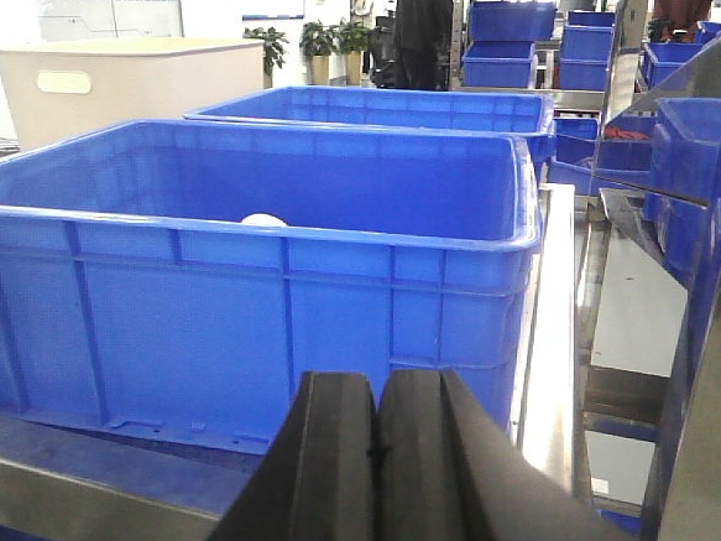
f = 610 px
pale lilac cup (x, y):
Not in view.
the bin @ (250, 284) vs pixel (390, 151) nearer:
The bin @ (250, 284).
